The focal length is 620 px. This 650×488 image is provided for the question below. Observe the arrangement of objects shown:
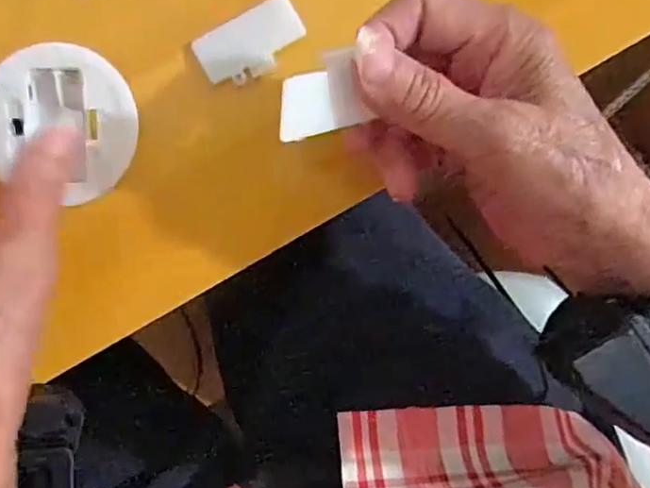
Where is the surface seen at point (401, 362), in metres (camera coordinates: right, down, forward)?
(0.039, 0.063, 0.330)

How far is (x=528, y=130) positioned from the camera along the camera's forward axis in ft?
0.718

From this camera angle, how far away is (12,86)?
0.833ft

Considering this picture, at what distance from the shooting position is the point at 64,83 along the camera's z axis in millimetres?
265

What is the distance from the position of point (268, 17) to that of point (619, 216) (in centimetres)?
16.5

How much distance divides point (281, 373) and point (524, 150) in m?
0.183

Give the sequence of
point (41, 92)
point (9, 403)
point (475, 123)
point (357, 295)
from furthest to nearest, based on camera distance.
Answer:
point (357, 295) > point (41, 92) > point (475, 123) > point (9, 403)

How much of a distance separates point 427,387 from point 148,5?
0.229 m

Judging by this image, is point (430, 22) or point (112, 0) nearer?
point (430, 22)

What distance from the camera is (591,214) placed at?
22.8 centimetres

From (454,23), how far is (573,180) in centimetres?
6.9

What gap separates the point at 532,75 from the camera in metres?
0.229

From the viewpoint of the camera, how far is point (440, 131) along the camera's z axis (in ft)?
0.729

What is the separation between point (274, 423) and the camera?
336mm

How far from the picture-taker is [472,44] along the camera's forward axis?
0.780 ft

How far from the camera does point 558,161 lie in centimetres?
22.2

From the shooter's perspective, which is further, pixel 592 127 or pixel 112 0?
pixel 112 0

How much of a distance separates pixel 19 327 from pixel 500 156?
17.0 cm

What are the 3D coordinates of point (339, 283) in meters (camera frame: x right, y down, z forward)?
(0.006, 0.022, 0.339)

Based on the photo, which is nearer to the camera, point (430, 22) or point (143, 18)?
point (430, 22)

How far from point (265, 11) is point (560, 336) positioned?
0.195 metres

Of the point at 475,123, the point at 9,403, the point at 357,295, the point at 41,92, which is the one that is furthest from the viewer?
the point at 357,295

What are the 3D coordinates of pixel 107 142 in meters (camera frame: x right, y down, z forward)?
(-0.095, -0.044, 0.262)
